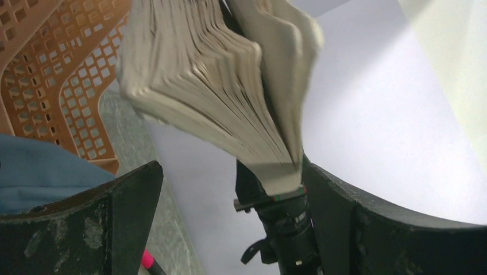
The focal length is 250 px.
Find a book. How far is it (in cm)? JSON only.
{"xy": [195, 67], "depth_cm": 8.3}
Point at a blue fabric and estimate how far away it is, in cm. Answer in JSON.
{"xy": [46, 174], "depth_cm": 26.1}
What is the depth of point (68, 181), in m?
0.286
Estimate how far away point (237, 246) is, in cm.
76.3
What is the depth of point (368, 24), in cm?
75.4
